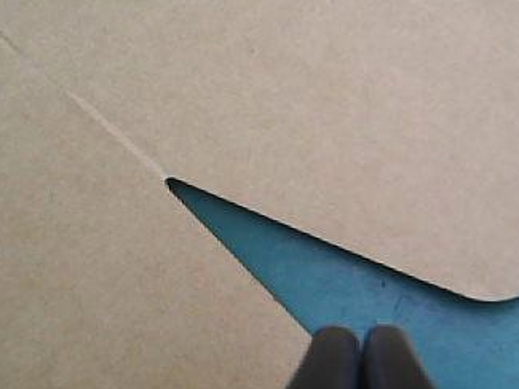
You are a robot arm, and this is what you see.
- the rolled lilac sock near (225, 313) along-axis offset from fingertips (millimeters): rolled lilac sock not found
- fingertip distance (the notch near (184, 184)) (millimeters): 117
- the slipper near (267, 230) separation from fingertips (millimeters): not in the image
